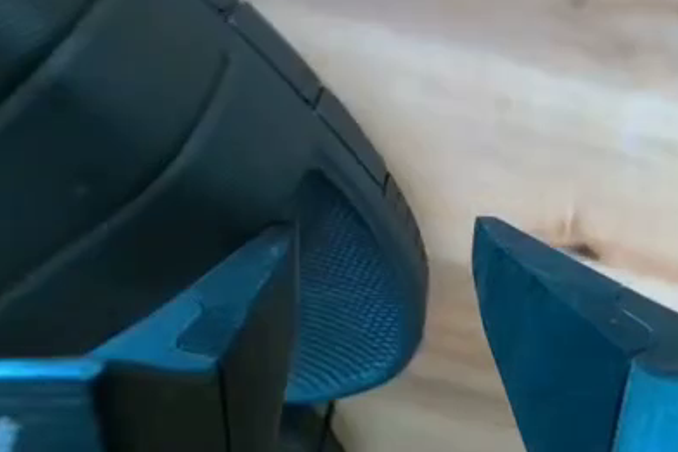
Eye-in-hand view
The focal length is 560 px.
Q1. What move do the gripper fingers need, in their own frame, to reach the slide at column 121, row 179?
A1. left 54 mm, up 10 mm and forward 7 mm

